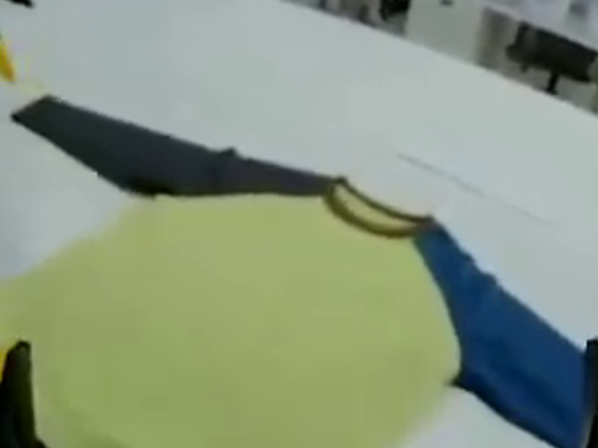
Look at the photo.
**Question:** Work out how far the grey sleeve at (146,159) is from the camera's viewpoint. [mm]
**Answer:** 561 mm

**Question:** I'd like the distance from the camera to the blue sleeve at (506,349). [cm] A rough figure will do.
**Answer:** 41 cm

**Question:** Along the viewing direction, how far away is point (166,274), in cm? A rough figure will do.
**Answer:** 42 cm

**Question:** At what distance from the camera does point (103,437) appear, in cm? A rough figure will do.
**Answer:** 29 cm

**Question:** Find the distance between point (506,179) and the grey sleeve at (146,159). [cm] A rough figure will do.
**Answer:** 51 cm

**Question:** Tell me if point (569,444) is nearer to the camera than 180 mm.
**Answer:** No

